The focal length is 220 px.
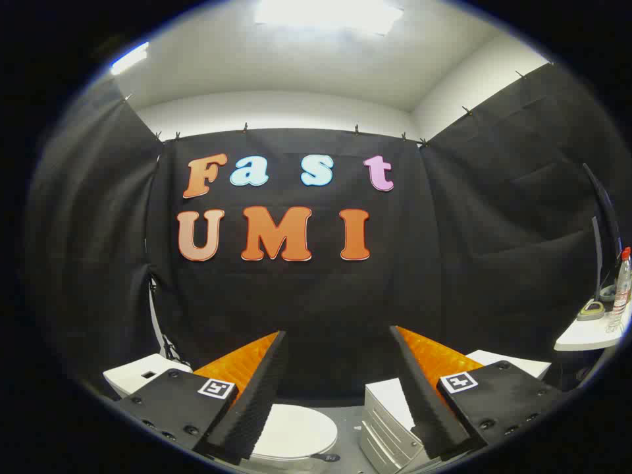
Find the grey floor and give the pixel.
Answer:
(347, 421)

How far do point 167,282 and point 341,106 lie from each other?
9.319 feet

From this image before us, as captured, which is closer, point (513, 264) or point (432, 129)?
point (513, 264)

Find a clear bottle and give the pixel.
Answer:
[622, 286]

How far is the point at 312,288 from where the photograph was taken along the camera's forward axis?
1.14 metres

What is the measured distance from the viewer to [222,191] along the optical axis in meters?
1.23

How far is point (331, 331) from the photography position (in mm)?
1097

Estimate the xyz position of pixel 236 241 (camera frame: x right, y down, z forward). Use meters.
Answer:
(-0.449, 0.024, 1.163)

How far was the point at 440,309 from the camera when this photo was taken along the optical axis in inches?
44.05

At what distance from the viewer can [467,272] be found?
1.00 meters

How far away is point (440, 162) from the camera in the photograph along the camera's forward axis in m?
1.31

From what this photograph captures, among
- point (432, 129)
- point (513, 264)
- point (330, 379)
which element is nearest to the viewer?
point (513, 264)

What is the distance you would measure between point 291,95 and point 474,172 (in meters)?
2.46

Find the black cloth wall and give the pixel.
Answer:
[317, 303]

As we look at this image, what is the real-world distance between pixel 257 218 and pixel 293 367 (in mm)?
1034

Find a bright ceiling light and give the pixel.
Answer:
(327, 13)

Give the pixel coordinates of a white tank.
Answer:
(139, 374)

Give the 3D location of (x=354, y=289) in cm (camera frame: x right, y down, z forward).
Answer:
(21.0, 33.2, 114.7)

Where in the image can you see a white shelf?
(587, 336)

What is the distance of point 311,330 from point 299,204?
821mm

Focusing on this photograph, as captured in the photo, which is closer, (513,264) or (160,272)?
(513,264)

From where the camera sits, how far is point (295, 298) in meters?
1.12

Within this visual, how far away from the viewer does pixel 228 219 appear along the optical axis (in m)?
1.19
